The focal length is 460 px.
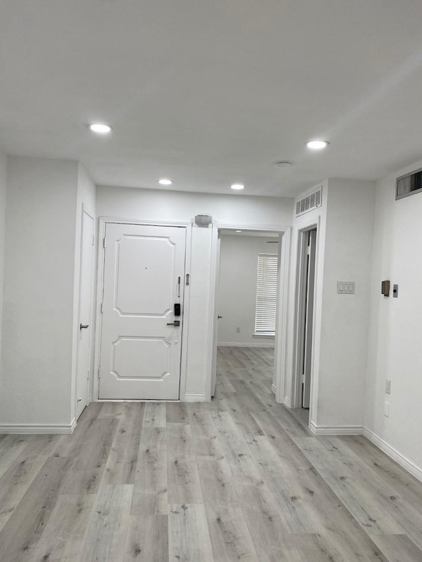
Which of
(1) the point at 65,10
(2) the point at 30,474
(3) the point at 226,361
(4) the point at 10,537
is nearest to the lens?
(1) the point at 65,10

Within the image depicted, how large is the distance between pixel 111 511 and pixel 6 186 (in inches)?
108

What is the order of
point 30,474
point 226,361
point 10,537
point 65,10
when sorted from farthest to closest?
point 226,361, point 30,474, point 10,537, point 65,10

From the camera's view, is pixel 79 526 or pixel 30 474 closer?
pixel 79 526

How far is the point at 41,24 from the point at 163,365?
398 centimetres

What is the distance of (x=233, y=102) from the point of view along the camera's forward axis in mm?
2518

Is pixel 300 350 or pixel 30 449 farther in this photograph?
pixel 300 350

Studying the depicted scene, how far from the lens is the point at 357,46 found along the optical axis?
187cm

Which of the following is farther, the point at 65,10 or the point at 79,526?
the point at 79,526

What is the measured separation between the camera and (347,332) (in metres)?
4.37

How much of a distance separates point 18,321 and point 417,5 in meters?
3.63

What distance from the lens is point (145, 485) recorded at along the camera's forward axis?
3.14 meters

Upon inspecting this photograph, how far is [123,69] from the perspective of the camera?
2160mm

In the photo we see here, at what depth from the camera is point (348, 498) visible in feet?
10.1

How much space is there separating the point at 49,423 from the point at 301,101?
3339 mm

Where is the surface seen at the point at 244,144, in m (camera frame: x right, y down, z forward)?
(0.25, -1.00, 3.32)

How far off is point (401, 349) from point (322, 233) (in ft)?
4.25

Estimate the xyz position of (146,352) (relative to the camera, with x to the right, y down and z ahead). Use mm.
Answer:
(-744, 823, 5223)

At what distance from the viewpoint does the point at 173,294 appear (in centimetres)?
527

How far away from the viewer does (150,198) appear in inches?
205

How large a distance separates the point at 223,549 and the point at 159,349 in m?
2.97

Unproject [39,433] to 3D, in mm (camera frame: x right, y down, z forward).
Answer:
(-1507, 1342, 4016)

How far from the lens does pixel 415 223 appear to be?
12.0 feet
